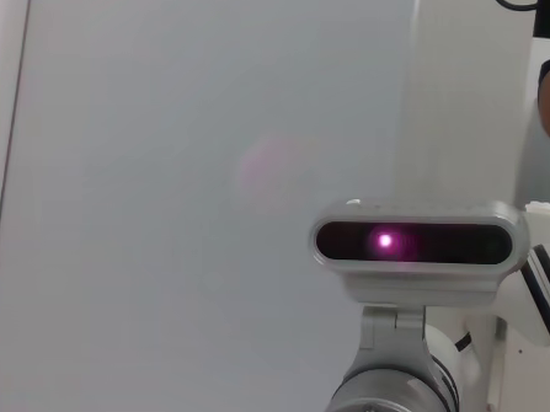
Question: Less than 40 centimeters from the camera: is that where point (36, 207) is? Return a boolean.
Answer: False

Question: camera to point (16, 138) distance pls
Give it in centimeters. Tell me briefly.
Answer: 79.3 centimeters, roughly.

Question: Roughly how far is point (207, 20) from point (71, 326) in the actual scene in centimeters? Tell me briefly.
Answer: Just about 34.1 centimeters.

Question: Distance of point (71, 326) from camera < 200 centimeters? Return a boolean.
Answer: True

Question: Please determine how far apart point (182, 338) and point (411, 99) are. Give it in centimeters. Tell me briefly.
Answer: About 33.4 centimeters apart.

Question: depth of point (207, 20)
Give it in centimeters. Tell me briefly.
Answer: 76.6 centimeters from the camera.

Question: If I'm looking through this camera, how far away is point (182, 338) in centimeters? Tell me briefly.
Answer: Close to 76.5 centimeters.

